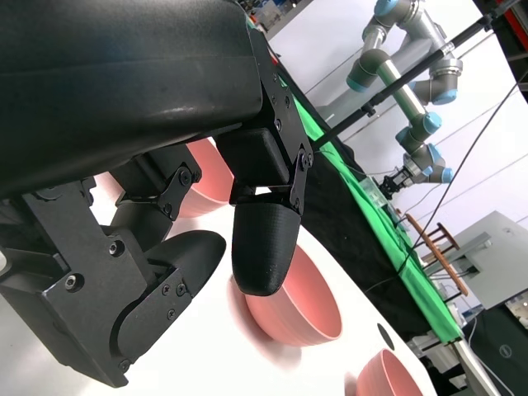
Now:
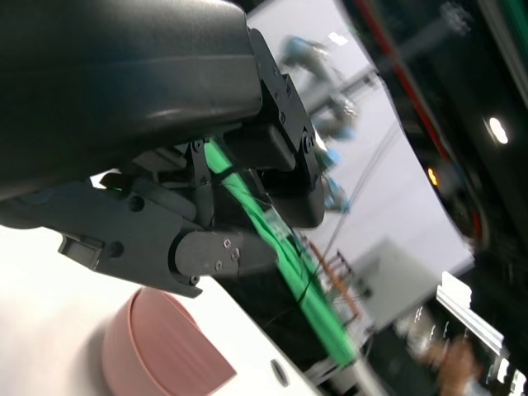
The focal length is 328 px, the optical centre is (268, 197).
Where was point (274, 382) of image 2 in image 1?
[383, 343]
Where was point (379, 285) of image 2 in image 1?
[486, 262]
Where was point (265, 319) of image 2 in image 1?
[362, 288]
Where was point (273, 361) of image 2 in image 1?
[379, 325]
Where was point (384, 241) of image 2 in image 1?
[494, 215]
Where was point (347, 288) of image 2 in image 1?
[449, 263]
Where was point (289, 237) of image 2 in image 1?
[384, 207]
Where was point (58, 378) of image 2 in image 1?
[217, 298]
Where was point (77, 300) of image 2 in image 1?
hidden
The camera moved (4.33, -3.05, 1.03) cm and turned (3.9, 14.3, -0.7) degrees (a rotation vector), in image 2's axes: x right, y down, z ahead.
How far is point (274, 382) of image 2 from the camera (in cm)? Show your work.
In image 1: (383, 343)
Lens distortion: small
With the camera's turn undone = (383, 343) rotated by (-3.9, -14.3, 0.7) degrees = (297, 363)
Shift in x = 297 - 274 = 23 px
Pixels from centre = 297 - 268 = 29 px
Depth = (focal length * move right - pixels from centre * move ahead) / shift = (328 * 4.33 - 29 * 1.03) / 23 = (1420.24 - 29.87) / 23 = 1390.37 / 23 = 60.5 cm
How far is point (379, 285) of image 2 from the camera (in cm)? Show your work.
In image 1: (486, 262)
Lens distortion: small
With the camera's turn undone = (486, 262) rotated by (-3.9, -14.3, 0.7) degrees = (384, 278)
Shift in y = 278 - 285 = -7 px, too small to triangulate
Estimated depth ≈ 167.6 cm
